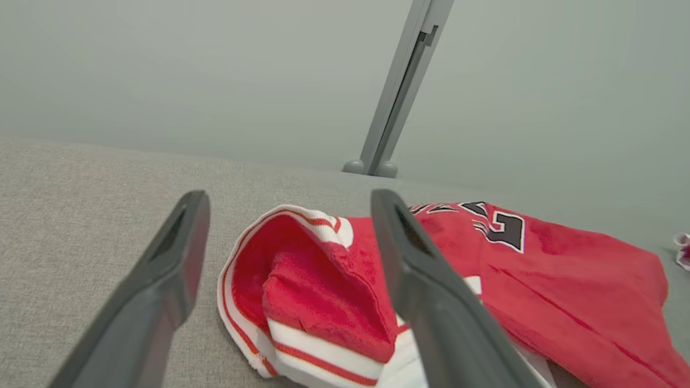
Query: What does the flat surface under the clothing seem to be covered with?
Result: It seems to be covered with a woven fabric.
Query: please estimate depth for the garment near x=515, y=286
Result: ~10.8 inches
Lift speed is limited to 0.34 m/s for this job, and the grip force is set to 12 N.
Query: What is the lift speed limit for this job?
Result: The lift speed limit is 0.34 m/s.
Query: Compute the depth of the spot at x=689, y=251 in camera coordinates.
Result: ~18.7 inches
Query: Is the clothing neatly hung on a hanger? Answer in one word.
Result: No
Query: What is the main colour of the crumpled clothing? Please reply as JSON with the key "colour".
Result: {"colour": "red"}
